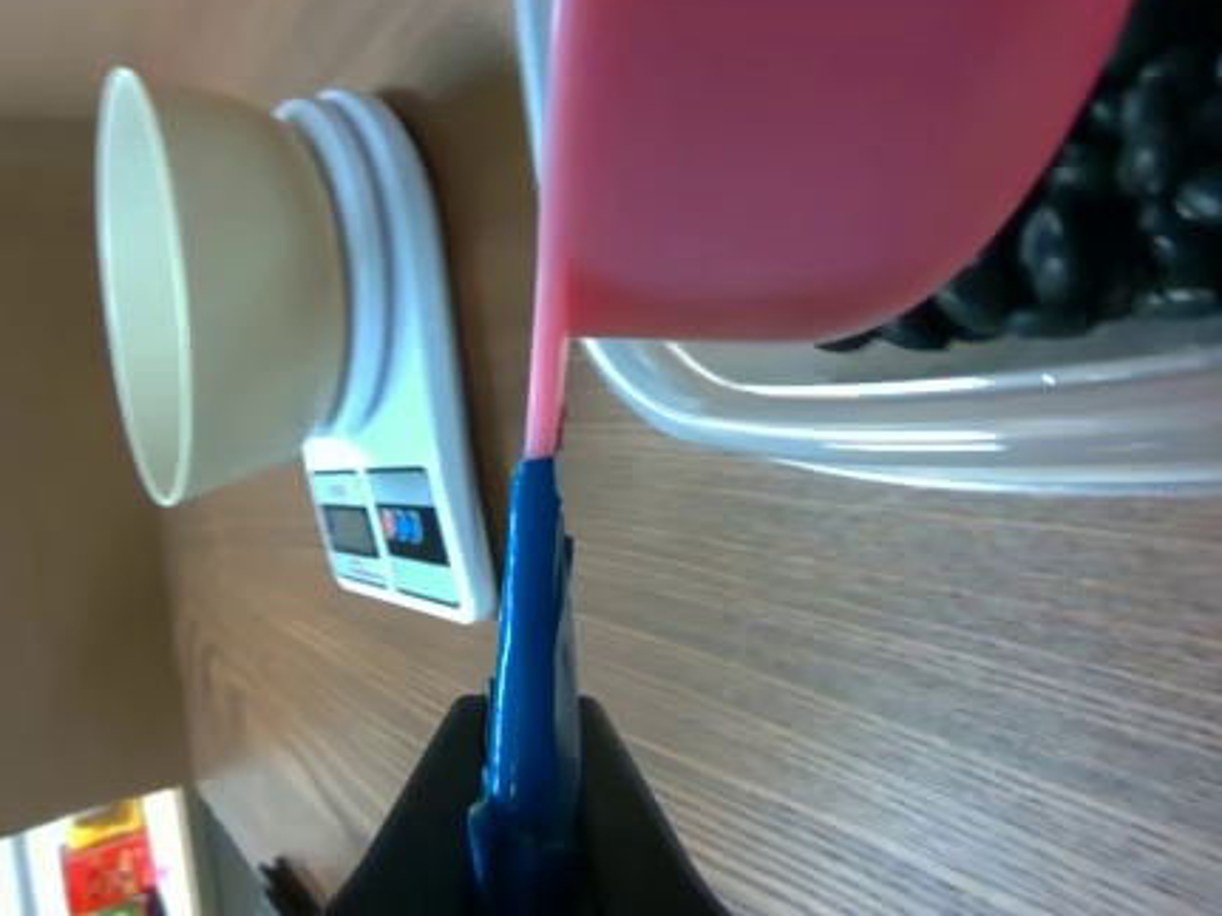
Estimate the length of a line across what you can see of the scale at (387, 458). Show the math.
Real size ≈ 21.1 cm
Edges: (332, 91), (412, 606)
Size in the image = sqrt((412 - 332)^2 + (606 - 91)^2) = 521 px
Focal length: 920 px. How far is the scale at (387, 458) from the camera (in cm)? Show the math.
Distance from the camera = focal length * real size / size in the image = 920 * 21.1 / 521 = 37.3 cm
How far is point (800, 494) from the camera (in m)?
0.21
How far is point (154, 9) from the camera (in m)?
0.75
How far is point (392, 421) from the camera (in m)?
0.36
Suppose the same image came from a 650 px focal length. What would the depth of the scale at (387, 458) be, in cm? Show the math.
Distance from the camera = focal length * real size / size in the image = 650 * 21.1 / 521 = 26.3 cm
